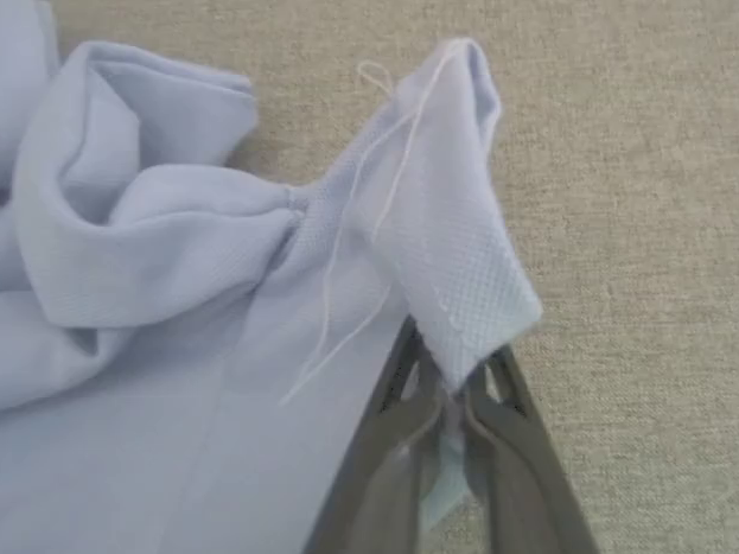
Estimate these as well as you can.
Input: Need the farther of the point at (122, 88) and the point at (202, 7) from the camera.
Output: the point at (202, 7)
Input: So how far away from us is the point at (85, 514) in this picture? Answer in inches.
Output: approximately 6.0 inches
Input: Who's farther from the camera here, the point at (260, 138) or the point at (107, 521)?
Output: the point at (260, 138)
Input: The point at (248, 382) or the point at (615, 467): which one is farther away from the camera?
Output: the point at (248, 382)
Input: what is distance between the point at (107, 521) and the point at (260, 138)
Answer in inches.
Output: approximately 4.4 inches
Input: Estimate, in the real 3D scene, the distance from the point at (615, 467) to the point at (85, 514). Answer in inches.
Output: approximately 5.1 inches
